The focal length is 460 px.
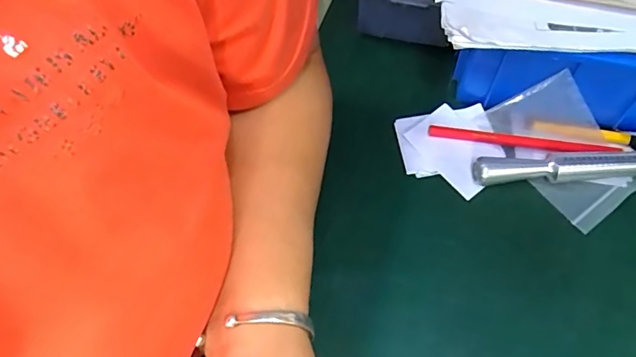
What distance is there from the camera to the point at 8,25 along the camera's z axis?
0.128 meters

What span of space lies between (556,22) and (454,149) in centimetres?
12.1

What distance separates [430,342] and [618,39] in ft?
0.810

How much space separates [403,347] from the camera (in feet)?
0.962

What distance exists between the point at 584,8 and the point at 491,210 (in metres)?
0.166

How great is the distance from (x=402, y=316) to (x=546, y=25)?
229 mm

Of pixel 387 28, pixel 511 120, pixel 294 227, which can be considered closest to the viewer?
pixel 294 227

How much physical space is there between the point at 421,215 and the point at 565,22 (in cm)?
17.6

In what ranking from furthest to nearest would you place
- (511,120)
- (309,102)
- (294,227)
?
(511,120) → (309,102) → (294,227)

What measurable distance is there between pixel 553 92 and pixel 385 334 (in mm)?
221

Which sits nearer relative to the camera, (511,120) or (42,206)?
(42,206)

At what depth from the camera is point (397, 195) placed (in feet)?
1.174

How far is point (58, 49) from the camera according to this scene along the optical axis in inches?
5.37

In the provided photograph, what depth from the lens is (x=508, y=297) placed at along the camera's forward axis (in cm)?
30.8

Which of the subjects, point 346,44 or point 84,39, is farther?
point 346,44

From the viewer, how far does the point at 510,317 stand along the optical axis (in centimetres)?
30.1

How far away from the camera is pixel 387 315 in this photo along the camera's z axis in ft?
1.007

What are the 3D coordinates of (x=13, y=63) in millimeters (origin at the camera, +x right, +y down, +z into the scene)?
(-80, -31, 131)

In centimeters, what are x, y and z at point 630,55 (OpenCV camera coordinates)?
(21.8, -8.6, 29.7)

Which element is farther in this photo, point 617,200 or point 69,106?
point 617,200

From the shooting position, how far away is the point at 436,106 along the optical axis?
38.4 centimetres

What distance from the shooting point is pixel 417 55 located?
43.3 cm

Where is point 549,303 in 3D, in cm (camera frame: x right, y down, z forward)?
(15.8, 8.6, 30.6)
